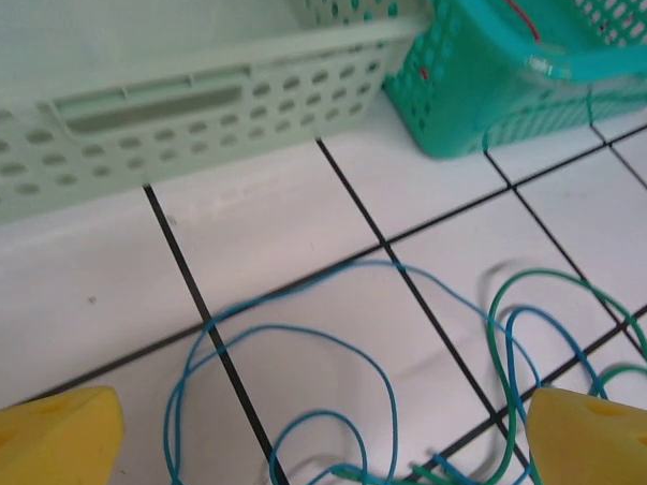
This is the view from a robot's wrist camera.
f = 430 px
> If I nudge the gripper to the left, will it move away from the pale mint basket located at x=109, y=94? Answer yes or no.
no
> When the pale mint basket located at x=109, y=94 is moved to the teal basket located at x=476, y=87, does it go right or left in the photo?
right
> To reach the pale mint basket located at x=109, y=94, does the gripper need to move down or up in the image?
up
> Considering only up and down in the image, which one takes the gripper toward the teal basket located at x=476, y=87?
up
